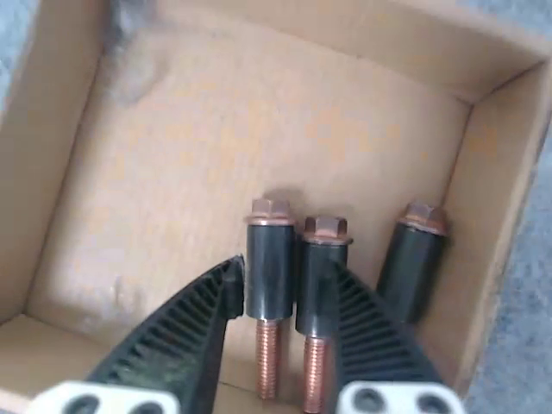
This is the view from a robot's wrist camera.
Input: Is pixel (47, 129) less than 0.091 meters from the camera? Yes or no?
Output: no
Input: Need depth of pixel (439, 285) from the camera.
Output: About 0.144 meters from the camera.
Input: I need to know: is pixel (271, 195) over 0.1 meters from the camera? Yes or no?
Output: yes
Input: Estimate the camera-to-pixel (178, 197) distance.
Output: 0.156 meters.
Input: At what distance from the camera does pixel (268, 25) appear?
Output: Roughly 0.154 meters from the viewpoint.
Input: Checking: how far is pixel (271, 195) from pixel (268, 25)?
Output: I get 0.067 meters.
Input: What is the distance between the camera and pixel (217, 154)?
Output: Its depth is about 0.157 meters.
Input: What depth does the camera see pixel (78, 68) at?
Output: Estimated at 0.138 meters.
